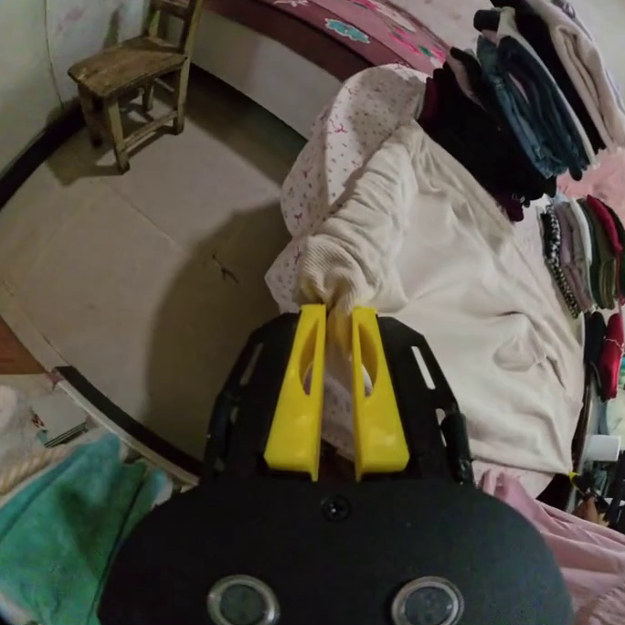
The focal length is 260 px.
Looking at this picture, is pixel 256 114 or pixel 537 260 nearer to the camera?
pixel 537 260

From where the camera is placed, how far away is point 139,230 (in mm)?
997

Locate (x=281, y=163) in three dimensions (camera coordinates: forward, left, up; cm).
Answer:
(130.2, 18.7, 83.2)

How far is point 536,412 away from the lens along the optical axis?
0.451 m

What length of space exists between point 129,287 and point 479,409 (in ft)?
4.123

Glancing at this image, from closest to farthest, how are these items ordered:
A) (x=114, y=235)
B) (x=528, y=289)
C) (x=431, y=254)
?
(x=431, y=254) < (x=528, y=289) < (x=114, y=235)

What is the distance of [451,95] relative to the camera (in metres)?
0.398

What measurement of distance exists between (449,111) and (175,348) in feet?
3.969

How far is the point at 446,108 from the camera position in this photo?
41.1 centimetres

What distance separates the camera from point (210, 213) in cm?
113.2

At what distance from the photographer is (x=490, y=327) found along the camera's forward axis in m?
0.402

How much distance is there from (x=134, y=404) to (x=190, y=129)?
54.94 inches

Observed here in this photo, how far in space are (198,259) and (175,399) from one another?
0.610 meters

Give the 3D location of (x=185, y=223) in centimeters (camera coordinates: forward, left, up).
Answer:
(108.3, 59.3, 40.6)

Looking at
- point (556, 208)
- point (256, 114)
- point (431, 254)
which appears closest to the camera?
point (431, 254)

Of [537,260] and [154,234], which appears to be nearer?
[537,260]

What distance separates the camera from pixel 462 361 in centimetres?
35.7

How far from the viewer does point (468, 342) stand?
370mm

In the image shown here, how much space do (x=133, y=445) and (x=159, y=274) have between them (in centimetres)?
70.6

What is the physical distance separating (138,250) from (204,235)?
0.310 metres

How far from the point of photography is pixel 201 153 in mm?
1143

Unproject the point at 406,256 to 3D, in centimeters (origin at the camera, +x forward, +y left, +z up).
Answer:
(36.1, -13.8, 8.4)

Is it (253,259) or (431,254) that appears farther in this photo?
(253,259)
